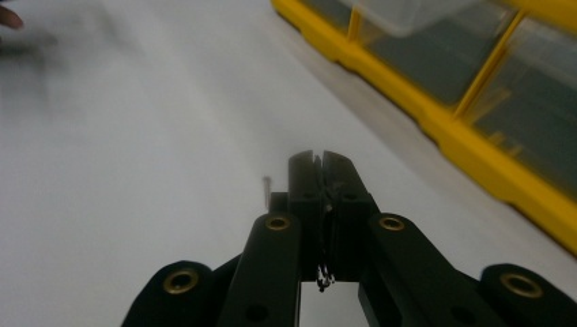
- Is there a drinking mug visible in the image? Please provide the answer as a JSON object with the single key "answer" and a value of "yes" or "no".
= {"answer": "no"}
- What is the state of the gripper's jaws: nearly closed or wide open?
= Nearly closed
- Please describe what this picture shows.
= A black two-fingered gripper points over a white surface on which a small, thin metallic object lies, with a yellow-framed container with clear panels to the right and part of a hand at the upper left.
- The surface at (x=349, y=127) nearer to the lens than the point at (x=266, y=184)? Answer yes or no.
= no
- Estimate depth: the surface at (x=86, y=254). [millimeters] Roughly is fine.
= 189
